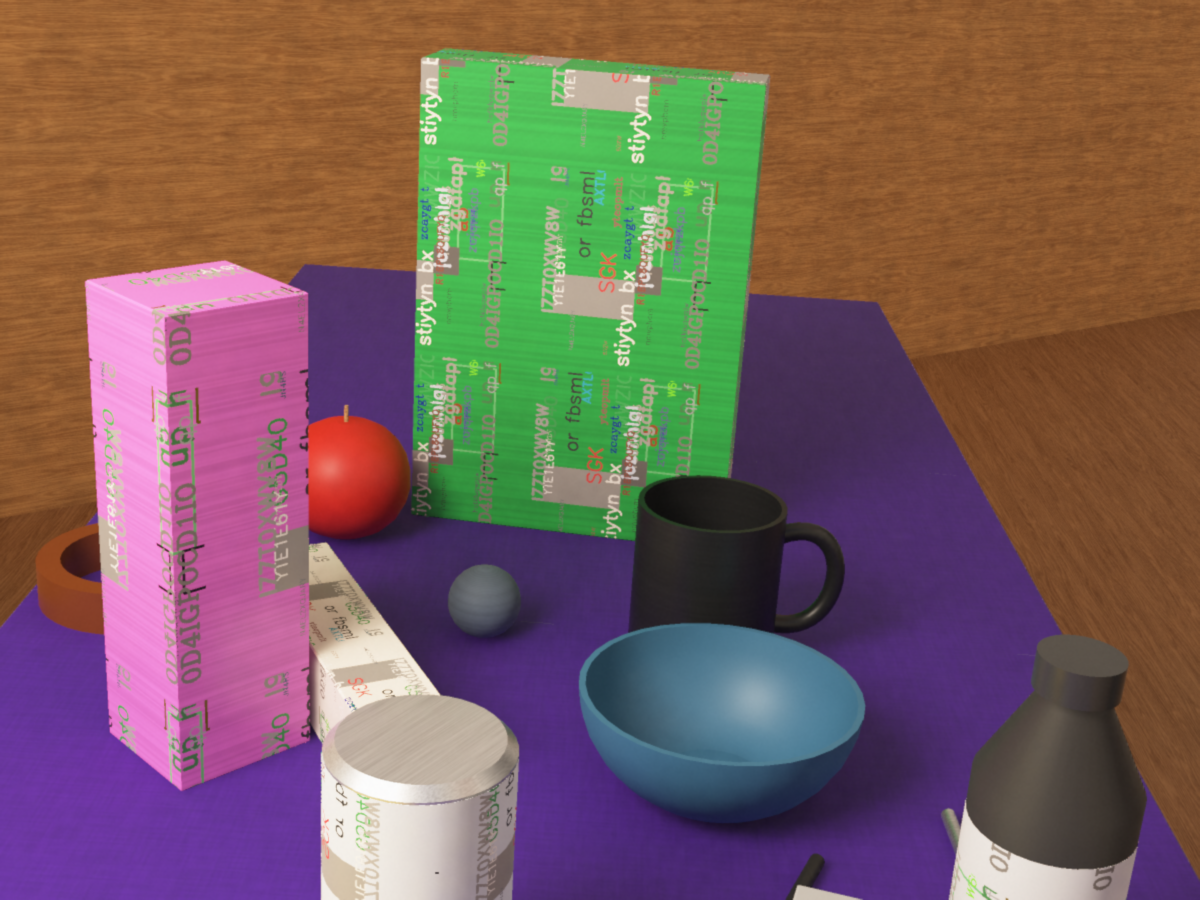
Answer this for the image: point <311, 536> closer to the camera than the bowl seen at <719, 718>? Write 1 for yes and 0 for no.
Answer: 0
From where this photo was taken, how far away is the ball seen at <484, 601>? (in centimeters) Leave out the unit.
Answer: 83.3
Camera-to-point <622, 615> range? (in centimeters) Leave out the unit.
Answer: 89.1
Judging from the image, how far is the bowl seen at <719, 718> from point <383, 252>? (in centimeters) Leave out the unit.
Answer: 266.3
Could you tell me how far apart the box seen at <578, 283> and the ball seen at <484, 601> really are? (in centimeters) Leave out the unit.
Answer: 21.5
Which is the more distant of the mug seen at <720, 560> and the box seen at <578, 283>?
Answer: box
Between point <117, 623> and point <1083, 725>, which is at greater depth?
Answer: point <117, 623>
